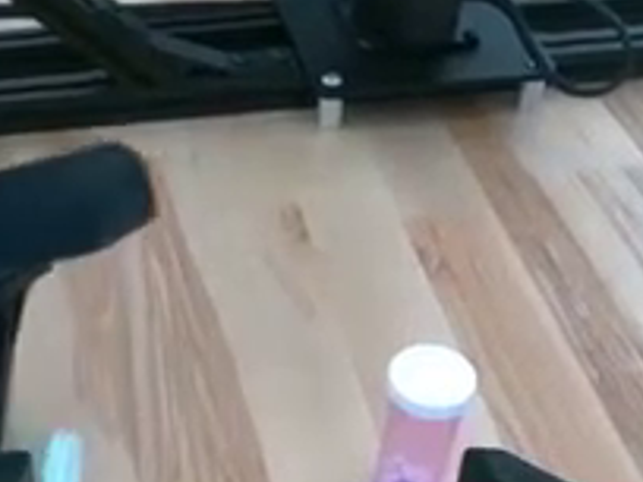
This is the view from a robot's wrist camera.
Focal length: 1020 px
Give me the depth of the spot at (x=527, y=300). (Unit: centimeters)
44.4 centimeters
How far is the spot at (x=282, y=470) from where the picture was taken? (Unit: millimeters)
363 millimeters
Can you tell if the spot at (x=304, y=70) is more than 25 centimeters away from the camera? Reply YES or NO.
YES
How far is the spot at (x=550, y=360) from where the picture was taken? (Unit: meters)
0.419 meters
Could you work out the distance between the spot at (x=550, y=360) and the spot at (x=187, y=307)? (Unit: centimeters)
14.6 centimeters
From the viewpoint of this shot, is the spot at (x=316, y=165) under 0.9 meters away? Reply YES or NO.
YES
